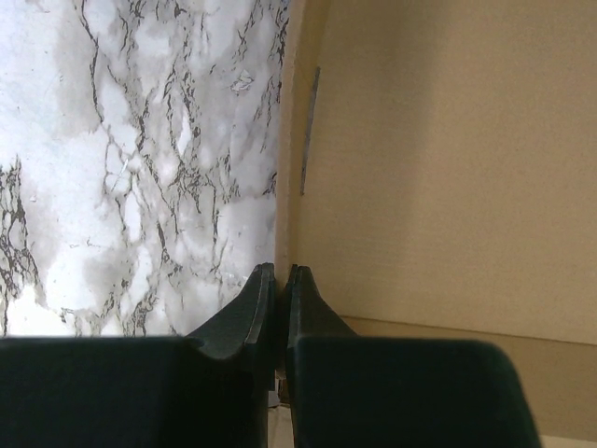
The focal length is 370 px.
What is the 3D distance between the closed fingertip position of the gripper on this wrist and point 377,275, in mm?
58

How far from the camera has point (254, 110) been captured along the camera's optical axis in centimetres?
17.5

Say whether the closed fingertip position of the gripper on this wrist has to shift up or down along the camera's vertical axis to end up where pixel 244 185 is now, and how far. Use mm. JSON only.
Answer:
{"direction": "up", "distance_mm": 40}

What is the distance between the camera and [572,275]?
185 millimetres

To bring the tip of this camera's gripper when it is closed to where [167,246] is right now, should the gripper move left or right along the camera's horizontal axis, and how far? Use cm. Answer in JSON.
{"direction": "left", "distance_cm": 6.2}

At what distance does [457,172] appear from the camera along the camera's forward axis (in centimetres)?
17.4

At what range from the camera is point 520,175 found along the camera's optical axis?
0.174 m

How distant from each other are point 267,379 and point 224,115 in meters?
0.129

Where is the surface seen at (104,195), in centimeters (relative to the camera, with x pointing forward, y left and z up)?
(18.1, 9.8, 1.6)

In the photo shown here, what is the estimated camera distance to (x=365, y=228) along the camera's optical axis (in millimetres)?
180

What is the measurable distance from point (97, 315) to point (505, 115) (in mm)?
227

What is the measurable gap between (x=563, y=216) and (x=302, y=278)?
0.465 ft

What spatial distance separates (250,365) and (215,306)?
0.136m

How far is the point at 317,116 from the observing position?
16.8cm

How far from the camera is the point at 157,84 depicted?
0.173 meters

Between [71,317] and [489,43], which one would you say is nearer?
[489,43]

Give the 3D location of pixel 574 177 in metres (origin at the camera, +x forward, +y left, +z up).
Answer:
(0.174, -0.131, 0.024)

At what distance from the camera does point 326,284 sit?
18.7 cm

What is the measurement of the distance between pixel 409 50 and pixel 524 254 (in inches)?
4.50

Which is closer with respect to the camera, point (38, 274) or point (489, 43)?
point (489, 43)

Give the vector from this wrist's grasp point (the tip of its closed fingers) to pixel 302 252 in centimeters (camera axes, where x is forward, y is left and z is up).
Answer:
(3.5, -0.7, 0.7)

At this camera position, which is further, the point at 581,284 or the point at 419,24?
the point at 581,284

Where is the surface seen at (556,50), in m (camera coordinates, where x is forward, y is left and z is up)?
(0.163, -0.115, 0.080)

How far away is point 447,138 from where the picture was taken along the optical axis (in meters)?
0.170

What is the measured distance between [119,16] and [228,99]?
6.1 centimetres
